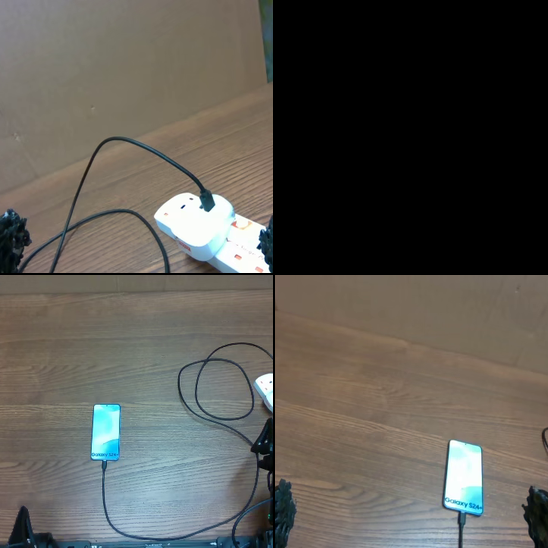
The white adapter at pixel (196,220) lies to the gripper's right.
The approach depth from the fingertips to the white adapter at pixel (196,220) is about 5.2 in.
